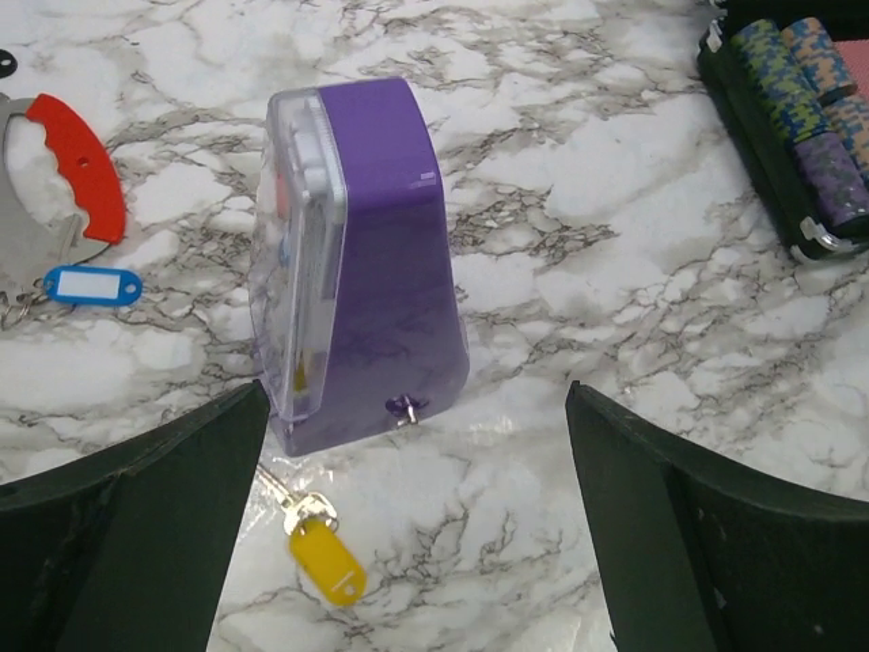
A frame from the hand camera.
I need to line up with the blue-tagged key at (71, 284). How far sideways? Use centimeters.
Approximately 20.0 centimetres left.
would 8 centimetres of forward travel leave the gripper short of the blue-tagged key at (71, 284)
Return a boolean.
true
which way to nudge the arm for the yellow-headed key at (333, 569), left or right
Left.
